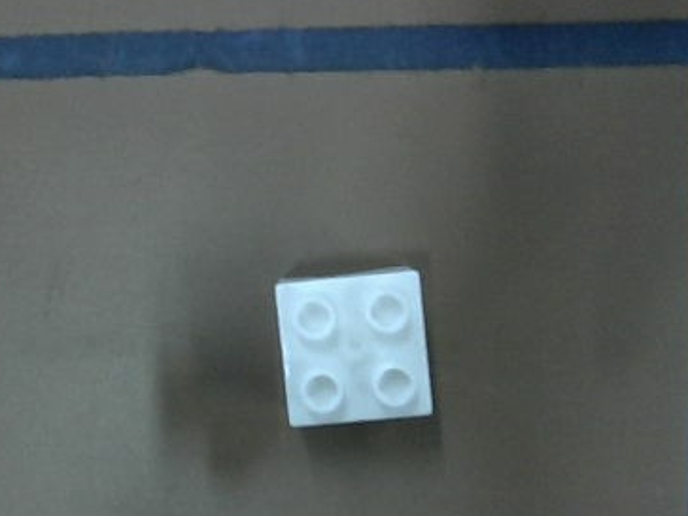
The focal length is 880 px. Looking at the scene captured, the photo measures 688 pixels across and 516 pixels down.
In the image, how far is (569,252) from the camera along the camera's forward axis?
0.21m

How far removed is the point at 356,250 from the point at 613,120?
0.07 metres

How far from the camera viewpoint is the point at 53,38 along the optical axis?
20.5 centimetres

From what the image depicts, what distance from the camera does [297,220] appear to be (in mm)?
209

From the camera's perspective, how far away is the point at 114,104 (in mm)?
206

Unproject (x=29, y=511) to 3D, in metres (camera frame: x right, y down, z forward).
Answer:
(-0.078, 0.063, 0.210)

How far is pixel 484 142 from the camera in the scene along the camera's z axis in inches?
8.21

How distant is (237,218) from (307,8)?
0.05 meters

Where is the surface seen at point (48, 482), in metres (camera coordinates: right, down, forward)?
(-0.073, 0.056, 0.210)

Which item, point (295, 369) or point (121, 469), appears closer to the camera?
point (295, 369)

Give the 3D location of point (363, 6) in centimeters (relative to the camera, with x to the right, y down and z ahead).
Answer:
(0.4, -5.8, 20.7)

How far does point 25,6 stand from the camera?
205 mm

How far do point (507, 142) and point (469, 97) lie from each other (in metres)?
0.01

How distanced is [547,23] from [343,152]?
0.179ft

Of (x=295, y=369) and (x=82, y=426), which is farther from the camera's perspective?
(x=82, y=426)

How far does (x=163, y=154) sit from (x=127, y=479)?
80 mm

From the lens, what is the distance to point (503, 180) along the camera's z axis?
20.9cm

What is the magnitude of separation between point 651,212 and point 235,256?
9.7cm

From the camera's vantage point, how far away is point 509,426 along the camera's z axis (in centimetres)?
21.1

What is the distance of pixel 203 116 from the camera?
0.21 meters
